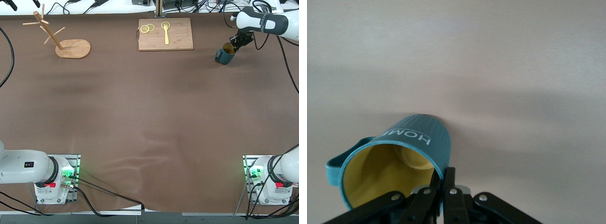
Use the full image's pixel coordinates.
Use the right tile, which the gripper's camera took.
[INFO] d(pixel <460, 59>, the cup near <417, 137>): 10.7 cm
[INFO] Euclidean distance pixel <405, 7> to pixel <452, 118>: 13.6 cm
[INFO] pixel <353, 23> distance from lens: 20.4 cm
[INFO] range offset pixel <460, 59> behind the cup near <417, 137>: 6.0 cm
[INFO] distant one of pixel <388, 204>, pixel <348, 108>: pixel <348, 108>
[INFO] d(pixel <388, 204>, pixel <468, 109>): 14.1 cm
[INFO] pixel <405, 7> depth estimate: 19.7 cm
